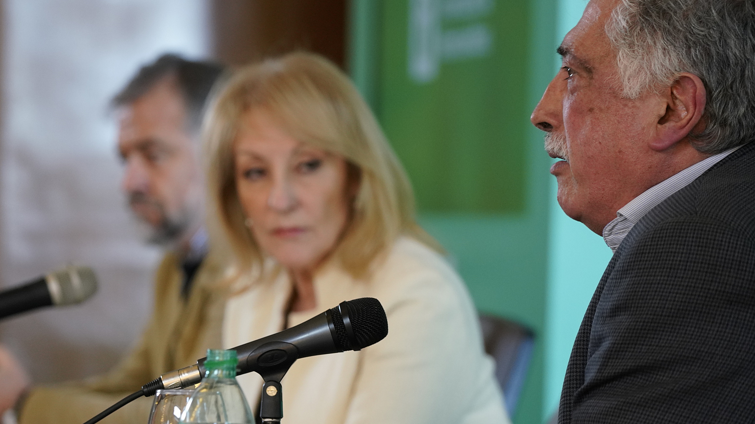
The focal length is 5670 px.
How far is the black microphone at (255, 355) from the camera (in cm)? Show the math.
Edge pixels: (144, 395), (379, 301)
Real size across the line of sight: about 22.1 cm
Size in pixels = sqrt((379 - 144)^2 + (395 - 301)^2) = 253 px
Distance = focal length * real size / size in pixels = 5670 * 22.1 / 253 = 495.3 cm
